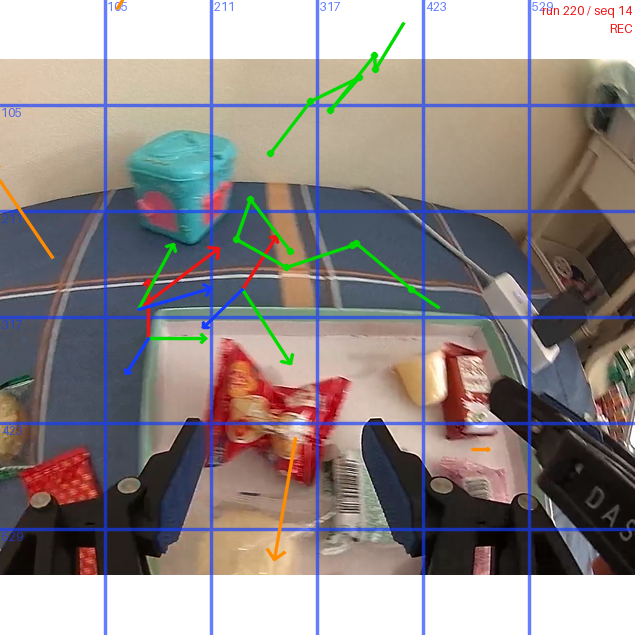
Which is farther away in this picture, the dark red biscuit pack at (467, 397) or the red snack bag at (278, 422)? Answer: the dark red biscuit pack
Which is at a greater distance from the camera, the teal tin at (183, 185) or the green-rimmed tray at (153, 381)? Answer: the teal tin
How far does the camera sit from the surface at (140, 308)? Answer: around 9 inches
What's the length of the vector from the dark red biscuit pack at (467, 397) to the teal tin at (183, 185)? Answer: around 11 inches
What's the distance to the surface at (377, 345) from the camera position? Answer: around 10 inches
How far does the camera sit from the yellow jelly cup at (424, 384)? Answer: around 9 inches
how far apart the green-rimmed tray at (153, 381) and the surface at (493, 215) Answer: around 22 inches
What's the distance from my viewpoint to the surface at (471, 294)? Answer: around 13 inches
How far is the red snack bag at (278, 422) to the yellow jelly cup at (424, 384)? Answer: around 5 inches
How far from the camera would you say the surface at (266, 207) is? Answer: around 13 inches
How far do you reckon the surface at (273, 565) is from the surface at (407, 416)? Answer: around 6 inches
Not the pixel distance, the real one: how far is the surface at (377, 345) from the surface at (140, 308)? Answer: around 8 inches
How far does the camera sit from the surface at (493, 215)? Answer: around 19 inches
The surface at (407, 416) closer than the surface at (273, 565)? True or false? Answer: false
